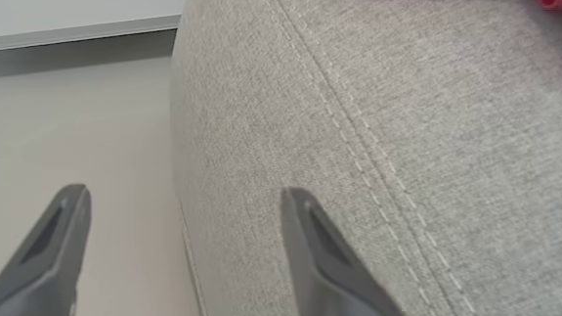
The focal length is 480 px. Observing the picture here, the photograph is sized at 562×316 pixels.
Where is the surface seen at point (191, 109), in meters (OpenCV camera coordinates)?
(-0.050, -0.028, 0.269)

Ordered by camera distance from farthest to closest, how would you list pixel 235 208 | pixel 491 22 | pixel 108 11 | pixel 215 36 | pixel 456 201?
pixel 108 11, pixel 215 36, pixel 235 208, pixel 491 22, pixel 456 201

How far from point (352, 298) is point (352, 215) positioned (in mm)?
85

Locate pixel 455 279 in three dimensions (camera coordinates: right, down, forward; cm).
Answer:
(4.6, 3.3, 14.3)

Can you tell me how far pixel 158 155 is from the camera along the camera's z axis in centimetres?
55.8

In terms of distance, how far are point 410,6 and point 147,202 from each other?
389mm

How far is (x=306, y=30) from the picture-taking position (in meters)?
0.206

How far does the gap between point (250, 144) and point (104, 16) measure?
18.19 inches

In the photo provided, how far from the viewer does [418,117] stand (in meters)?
0.169

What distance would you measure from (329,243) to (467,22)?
124 mm

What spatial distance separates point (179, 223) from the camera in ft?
1.653

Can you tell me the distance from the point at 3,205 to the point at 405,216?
47.4 cm

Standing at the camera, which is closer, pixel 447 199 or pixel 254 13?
pixel 447 199

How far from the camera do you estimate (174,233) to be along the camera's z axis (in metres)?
0.496

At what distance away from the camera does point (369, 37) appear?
0.192 meters

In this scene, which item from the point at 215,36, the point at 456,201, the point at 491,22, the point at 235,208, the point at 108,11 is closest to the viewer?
the point at 456,201

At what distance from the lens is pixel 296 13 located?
0.213 metres

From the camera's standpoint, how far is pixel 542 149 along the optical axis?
0.155m

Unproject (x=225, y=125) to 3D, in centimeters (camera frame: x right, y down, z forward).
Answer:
(-2.6, -1.5, 22.9)

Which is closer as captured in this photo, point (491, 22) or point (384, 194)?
point (384, 194)

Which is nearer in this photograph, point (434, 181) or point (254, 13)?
point (434, 181)

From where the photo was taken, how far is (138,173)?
0.537 m

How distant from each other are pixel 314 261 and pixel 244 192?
0.123 m
